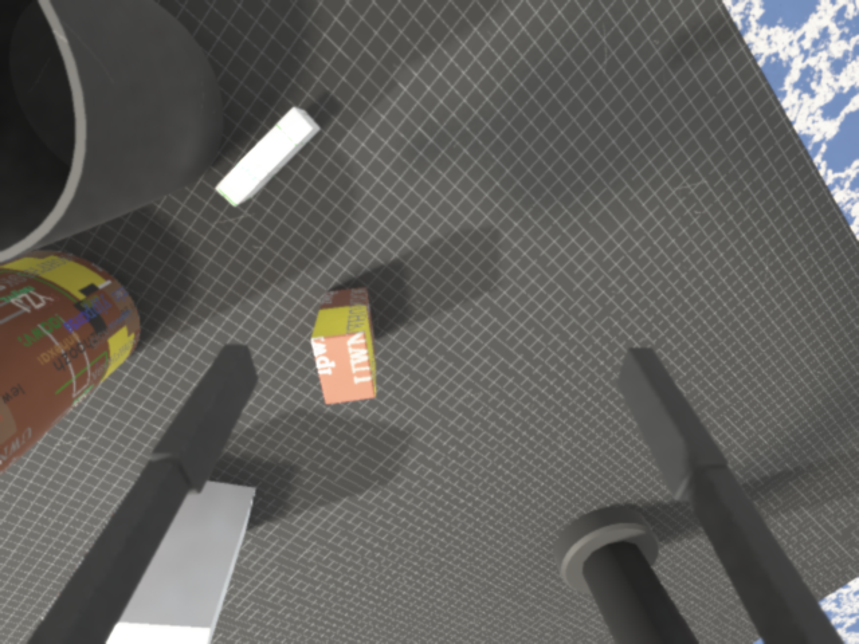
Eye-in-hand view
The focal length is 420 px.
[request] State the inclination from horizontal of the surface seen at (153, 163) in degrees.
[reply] 88
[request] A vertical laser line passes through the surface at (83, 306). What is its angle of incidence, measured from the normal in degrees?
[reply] 90
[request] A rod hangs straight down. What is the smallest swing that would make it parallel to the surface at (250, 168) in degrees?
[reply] 89
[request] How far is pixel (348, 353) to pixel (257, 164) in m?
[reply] 0.094
